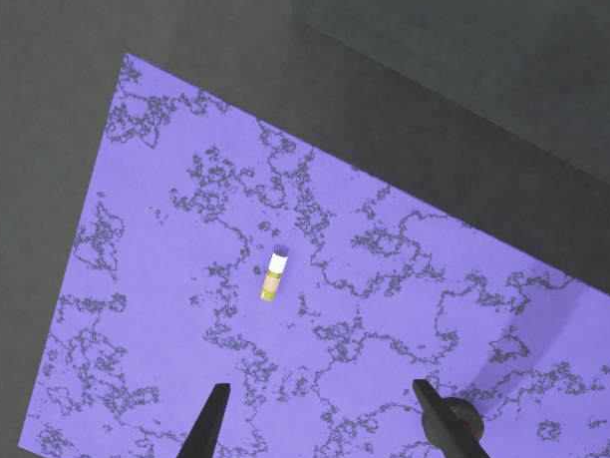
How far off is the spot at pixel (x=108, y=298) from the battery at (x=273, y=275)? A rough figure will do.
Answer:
11 inches.
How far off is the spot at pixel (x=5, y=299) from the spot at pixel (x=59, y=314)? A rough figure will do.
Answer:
55 inches.
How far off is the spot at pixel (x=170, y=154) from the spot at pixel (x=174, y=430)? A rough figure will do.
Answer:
19 inches.
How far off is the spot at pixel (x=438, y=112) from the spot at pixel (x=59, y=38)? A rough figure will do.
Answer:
55 inches.
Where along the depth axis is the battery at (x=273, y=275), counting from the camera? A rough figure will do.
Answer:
17 inches.
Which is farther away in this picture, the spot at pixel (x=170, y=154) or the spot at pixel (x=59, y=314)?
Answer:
The spot at pixel (x=59, y=314).
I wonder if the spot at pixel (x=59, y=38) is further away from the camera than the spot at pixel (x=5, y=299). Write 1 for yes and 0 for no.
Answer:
0
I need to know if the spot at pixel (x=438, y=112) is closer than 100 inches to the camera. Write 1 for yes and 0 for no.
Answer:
1
